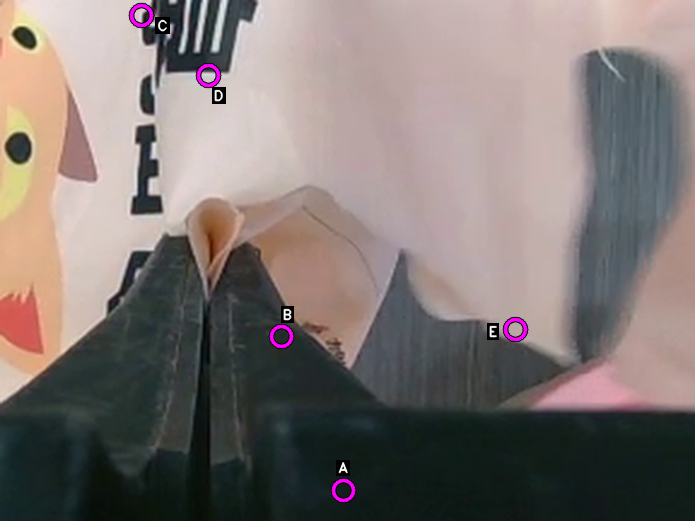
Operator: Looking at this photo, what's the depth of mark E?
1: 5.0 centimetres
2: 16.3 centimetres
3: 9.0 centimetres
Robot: 2
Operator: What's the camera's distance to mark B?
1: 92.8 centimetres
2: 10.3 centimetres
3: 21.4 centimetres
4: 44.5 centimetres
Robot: 2
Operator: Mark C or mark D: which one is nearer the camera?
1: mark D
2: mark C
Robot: 1
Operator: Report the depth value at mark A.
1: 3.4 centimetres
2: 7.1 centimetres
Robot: 1
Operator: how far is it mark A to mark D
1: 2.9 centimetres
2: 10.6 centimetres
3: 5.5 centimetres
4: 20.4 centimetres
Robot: 2
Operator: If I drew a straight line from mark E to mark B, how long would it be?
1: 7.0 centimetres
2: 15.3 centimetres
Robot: 1
